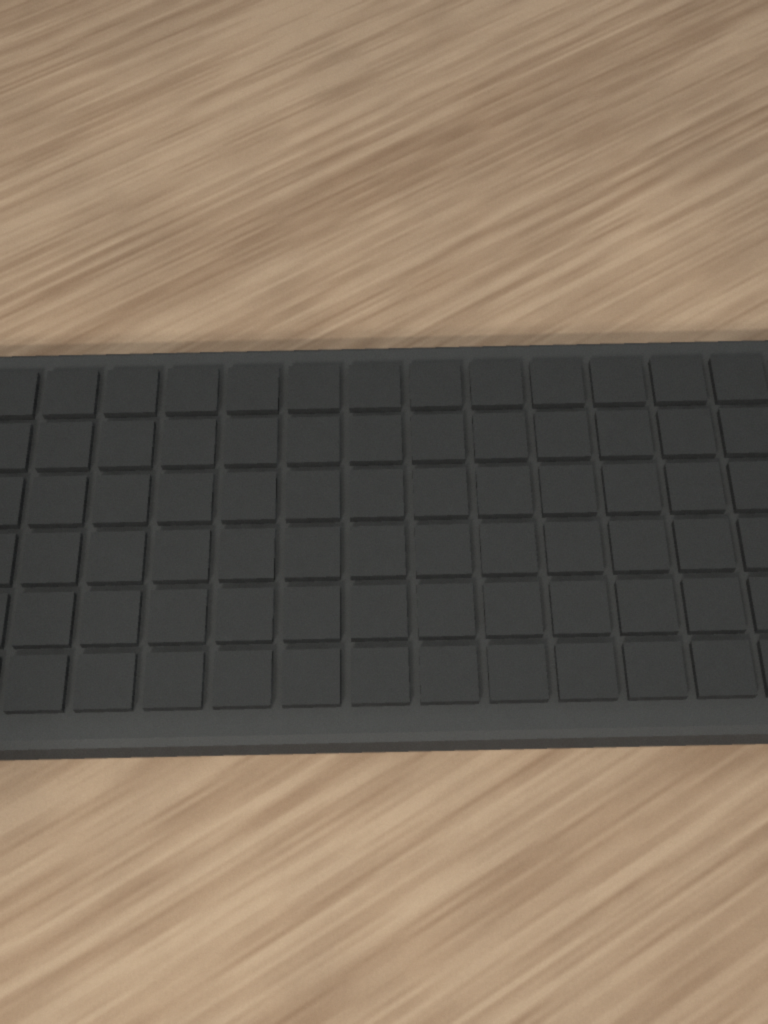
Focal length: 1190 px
* **depth of the point at column 302, row 558:** 346 millimeters
* **depth of the point at column 621, row 436:** 363 millimeters
* **depth of the point at column 670, row 567:** 347 millimeters
* **depth of the point at column 542, row 513:** 353 millimeters
